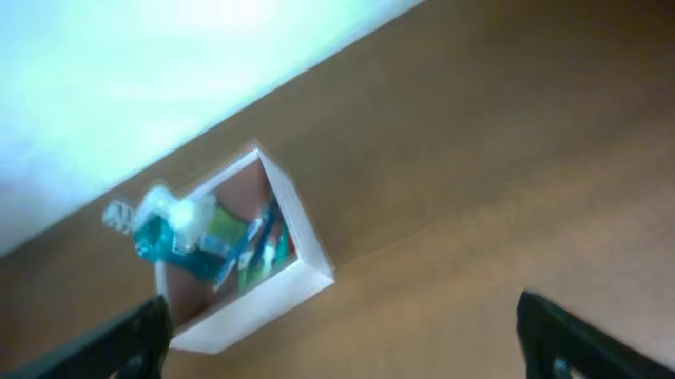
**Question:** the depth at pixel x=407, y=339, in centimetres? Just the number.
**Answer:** 36.7

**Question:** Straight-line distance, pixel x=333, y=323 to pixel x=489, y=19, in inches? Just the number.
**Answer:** 20.2

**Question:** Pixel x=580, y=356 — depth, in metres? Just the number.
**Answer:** 0.069

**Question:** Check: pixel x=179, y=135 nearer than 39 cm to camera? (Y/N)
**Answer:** N

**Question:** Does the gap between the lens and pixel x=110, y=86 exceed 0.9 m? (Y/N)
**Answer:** N

